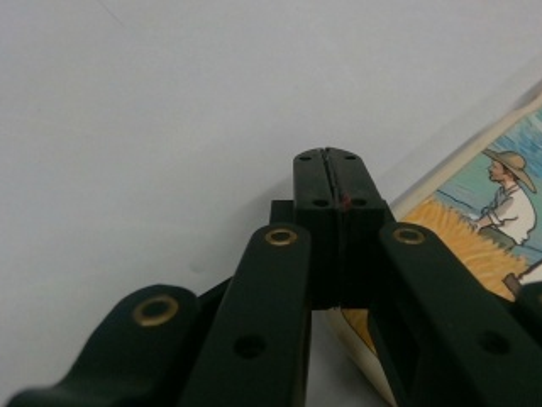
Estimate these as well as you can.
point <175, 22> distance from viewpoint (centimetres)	15.8
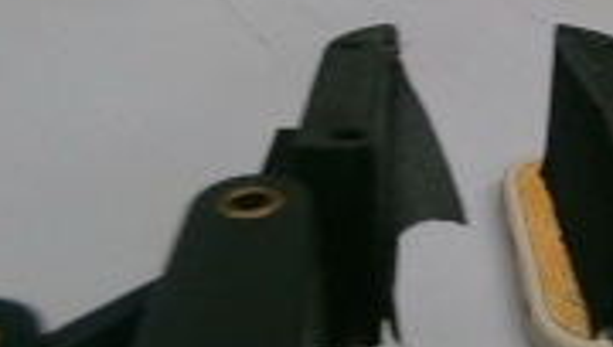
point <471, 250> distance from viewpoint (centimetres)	22.5
